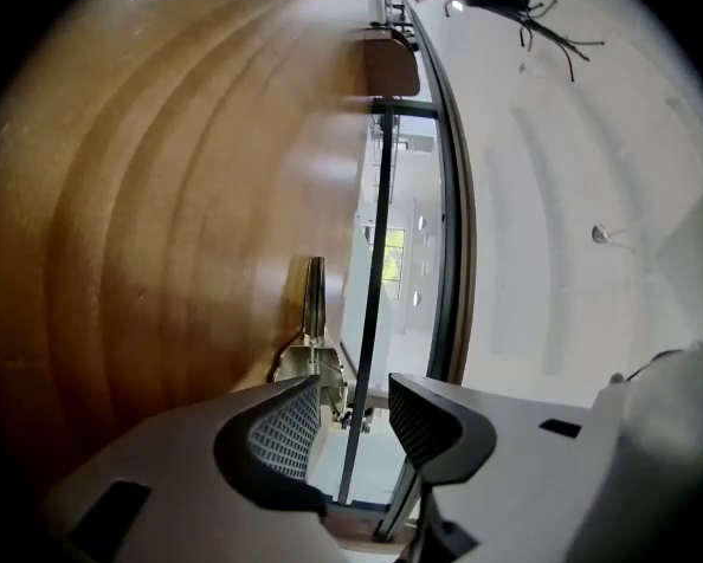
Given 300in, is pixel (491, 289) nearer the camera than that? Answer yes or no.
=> yes
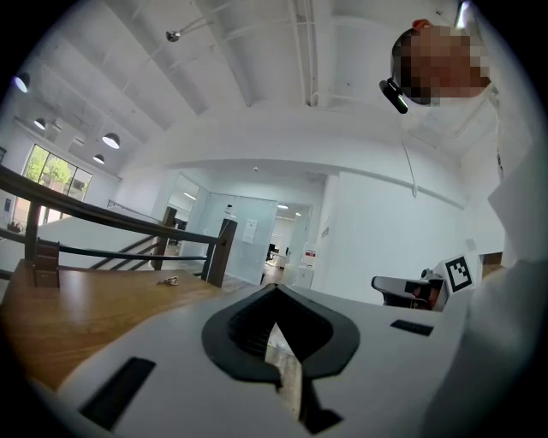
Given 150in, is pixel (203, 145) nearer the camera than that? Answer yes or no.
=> yes
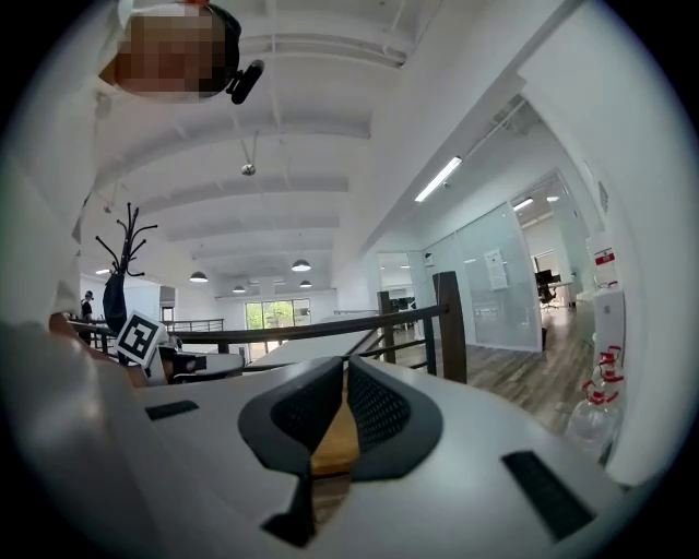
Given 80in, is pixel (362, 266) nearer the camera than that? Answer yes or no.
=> no
